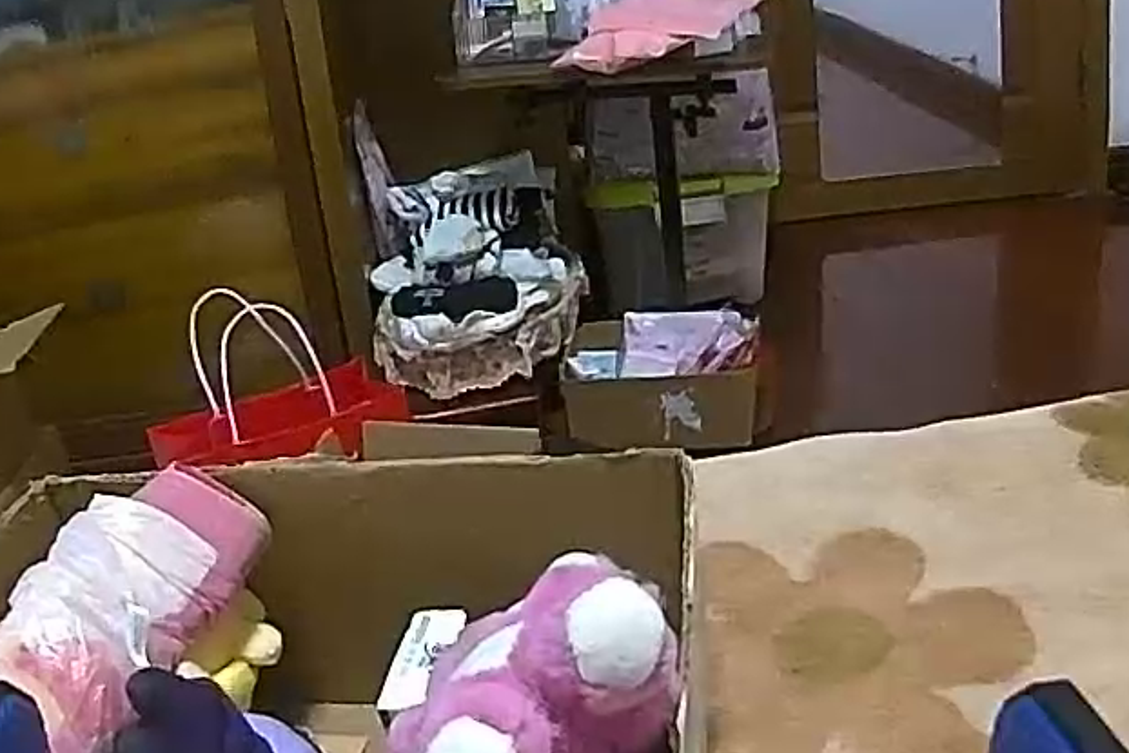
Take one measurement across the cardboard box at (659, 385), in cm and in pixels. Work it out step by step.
Physical size: about 23.7 cm
Opposite edges: (561, 385), (757, 385)
Size in pixels = 757 - 561 = 196 px
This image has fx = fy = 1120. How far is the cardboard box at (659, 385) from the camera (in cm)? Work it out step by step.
Depth = focal length * physical size / size in pixels = 1120 * 23.7 / 196 = 135.4 cm
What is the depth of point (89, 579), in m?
0.312
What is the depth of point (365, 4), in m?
1.503
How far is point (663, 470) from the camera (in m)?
0.348
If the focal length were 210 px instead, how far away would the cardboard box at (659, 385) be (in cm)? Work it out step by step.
Depth = focal length * physical size / size in pixels = 210 * 23.7 / 196 = 25.4 cm
